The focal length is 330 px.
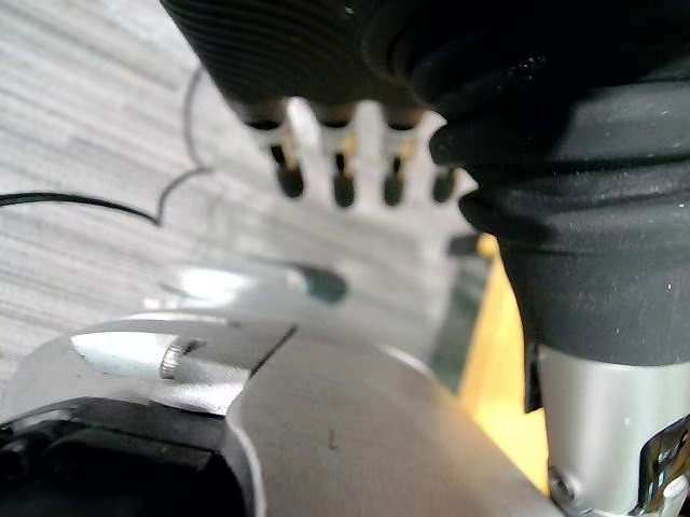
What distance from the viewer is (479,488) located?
72 mm

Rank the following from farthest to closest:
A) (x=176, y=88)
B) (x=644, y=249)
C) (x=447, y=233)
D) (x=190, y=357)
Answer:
(x=447, y=233) → (x=176, y=88) → (x=190, y=357) → (x=644, y=249)

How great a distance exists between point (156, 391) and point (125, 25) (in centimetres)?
63.3

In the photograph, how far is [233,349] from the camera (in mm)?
113

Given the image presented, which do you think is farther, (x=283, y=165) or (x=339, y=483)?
(x=283, y=165)

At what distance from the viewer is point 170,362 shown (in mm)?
74

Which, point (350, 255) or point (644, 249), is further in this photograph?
point (350, 255)

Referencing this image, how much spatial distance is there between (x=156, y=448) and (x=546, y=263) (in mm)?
75

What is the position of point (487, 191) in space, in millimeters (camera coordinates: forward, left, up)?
(69, -28, 16)

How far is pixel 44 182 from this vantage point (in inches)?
17.03

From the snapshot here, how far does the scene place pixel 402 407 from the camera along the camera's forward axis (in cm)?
9.3

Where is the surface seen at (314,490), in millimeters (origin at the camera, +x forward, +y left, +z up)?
(60, 8, -42)

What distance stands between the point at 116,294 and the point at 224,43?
1.570ft

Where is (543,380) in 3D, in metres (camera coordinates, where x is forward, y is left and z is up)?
(0.078, -0.044, -0.027)

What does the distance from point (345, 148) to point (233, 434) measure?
140mm

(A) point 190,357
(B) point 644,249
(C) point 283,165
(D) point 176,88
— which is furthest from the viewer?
(D) point 176,88

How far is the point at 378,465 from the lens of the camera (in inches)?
2.73

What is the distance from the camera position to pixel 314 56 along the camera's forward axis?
0.309 feet

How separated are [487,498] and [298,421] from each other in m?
0.04

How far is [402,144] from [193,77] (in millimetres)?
497

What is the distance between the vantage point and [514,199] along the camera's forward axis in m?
0.06

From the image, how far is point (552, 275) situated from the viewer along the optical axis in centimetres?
6.5
